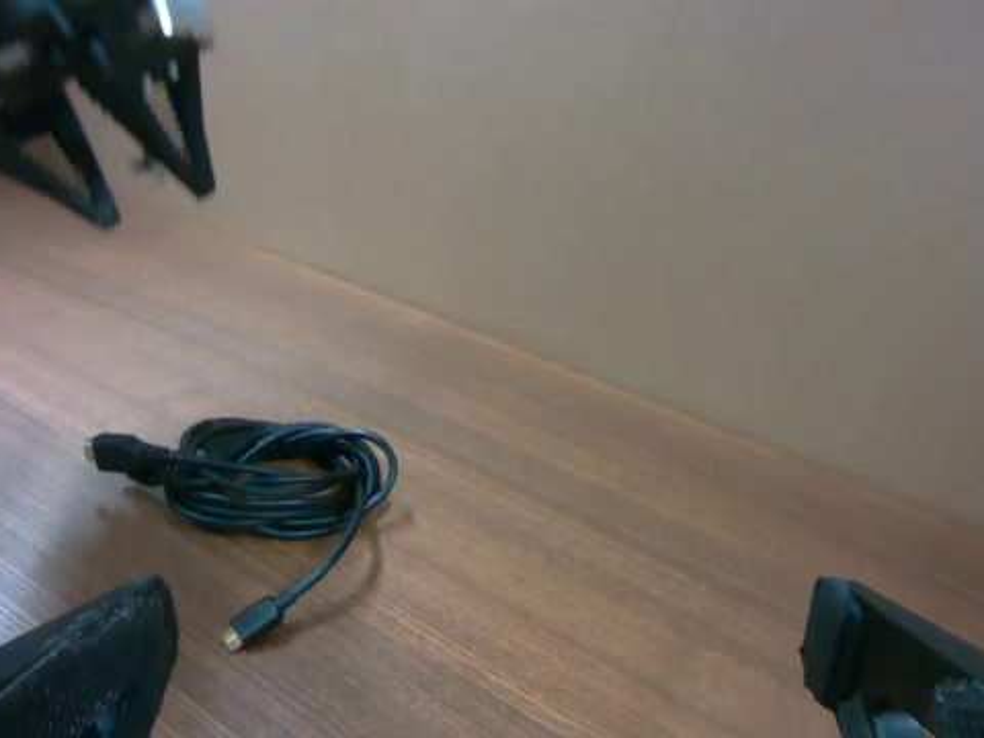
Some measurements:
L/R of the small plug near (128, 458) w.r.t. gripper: Left
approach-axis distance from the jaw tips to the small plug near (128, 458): 22.7 cm
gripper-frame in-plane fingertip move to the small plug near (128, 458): Left: 20.1 cm and down: 11.9 cm
